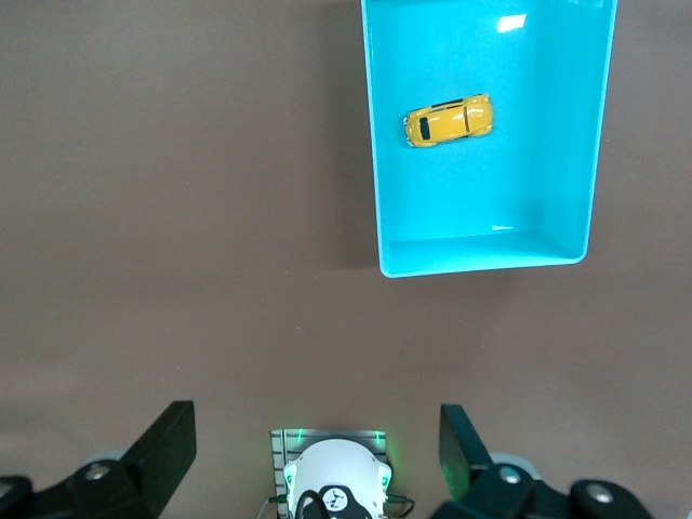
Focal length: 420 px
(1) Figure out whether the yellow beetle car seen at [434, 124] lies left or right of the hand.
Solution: Right for the yellow beetle car seen at [434, 124].
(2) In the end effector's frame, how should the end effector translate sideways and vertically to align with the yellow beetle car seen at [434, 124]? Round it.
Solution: Move the gripper 0.12 m right and 0.18 m up.
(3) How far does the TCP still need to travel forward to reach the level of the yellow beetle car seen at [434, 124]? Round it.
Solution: Around 0.36 m forward.
